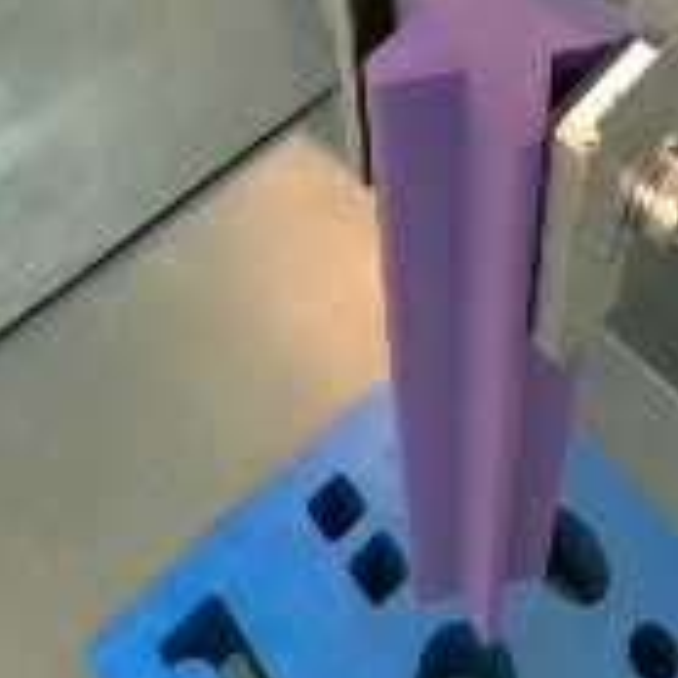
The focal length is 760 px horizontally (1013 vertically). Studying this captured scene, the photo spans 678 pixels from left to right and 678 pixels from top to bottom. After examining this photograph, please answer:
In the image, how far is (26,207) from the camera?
0.516m

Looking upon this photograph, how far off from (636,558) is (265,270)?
280mm

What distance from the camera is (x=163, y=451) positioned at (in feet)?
1.483

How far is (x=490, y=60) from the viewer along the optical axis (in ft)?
0.385

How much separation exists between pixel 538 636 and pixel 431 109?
24.9 centimetres

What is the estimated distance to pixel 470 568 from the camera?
0.190 metres

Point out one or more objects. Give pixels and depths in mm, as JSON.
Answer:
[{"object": "peg", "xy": [460, 343], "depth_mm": 150}]

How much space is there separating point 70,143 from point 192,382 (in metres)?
0.154

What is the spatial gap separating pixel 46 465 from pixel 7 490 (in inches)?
0.87

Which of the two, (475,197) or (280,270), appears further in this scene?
(280,270)

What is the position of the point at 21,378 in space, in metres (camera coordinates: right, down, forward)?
(-0.191, 0.019, 0.489)

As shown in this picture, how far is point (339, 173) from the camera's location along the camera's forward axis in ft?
1.832

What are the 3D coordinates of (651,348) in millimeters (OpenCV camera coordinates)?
(191, 4, 445)

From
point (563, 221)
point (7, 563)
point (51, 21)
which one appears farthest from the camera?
point (51, 21)

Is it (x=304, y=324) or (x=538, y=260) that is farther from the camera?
(x=304, y=324)

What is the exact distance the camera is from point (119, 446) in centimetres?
45.7

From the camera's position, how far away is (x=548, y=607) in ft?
1.081

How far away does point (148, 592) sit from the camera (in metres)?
0.356
